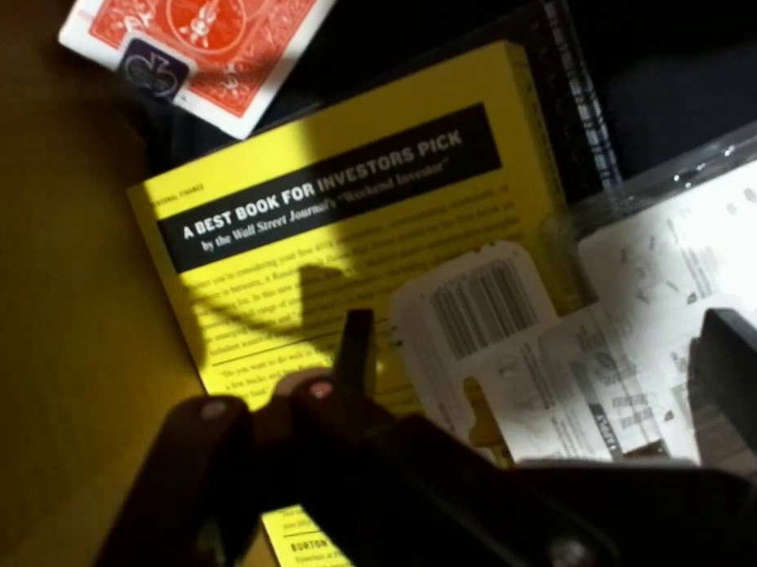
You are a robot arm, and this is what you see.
Input: the barcode located at (480, 304) how wide
Output: About 2.9 cm across.
